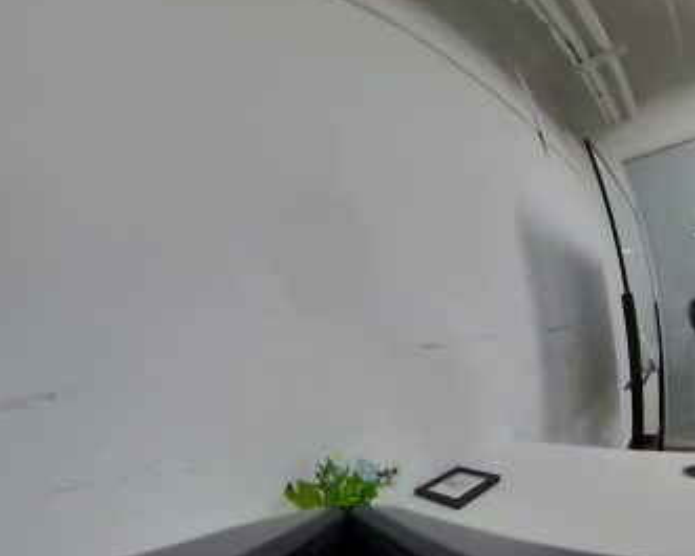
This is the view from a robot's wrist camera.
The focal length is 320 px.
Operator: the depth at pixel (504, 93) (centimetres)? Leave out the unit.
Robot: 143.4
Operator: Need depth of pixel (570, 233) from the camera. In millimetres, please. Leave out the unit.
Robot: 1467
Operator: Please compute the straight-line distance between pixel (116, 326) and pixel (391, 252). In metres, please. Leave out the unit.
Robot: 0.513
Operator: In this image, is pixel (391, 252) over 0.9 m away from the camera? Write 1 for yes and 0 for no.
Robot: 0
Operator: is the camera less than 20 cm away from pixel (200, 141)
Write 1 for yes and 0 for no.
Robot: 0
